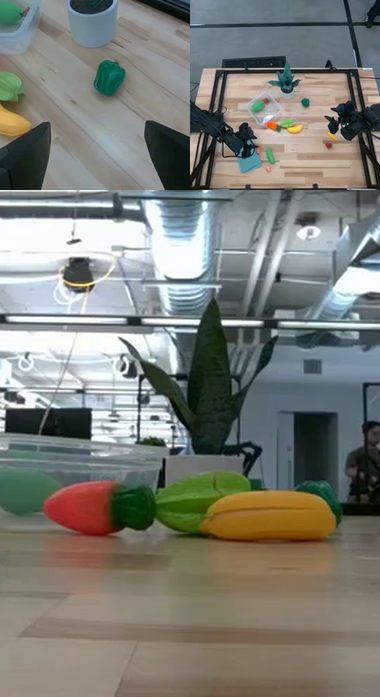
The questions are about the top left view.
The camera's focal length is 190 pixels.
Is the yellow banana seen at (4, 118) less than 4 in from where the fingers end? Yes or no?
No.
